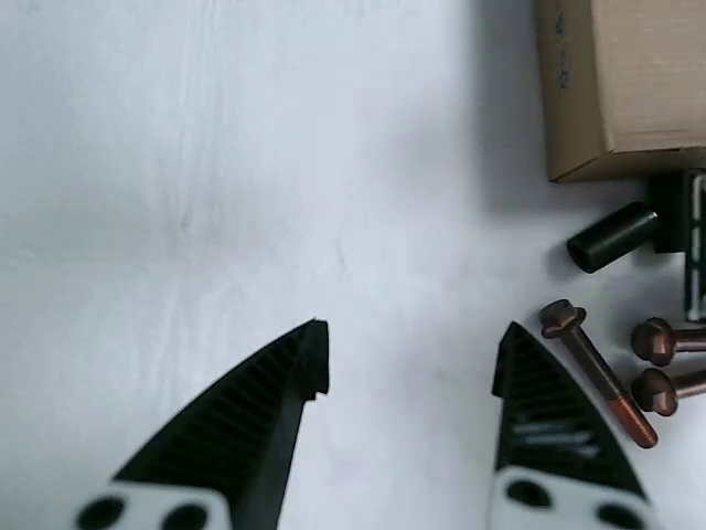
Nearer to camera: point 277,353, or point 480,244? Format: JSON

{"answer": "point 277,353"}

is point 417,234 behind point 608,513 depth-wise
Format: JSON

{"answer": true}

How far back from the lens is point 407,487 in inches? Round it. Format: JSON

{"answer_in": 9}

what depth is point 46,387 at
Report lengths in inches. Round it. Format: JSON

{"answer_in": 9}

What distance separates point 29,81 from the camera in inches? Round it. Format: JSON

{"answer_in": 9}

distance from point 29,81 to point 417,234 in inches? Round it. Format: JSON

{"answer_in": 7}

How far is point 480,244 away from point 608,513 in inches? Round it. Format: JSON

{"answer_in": 6}

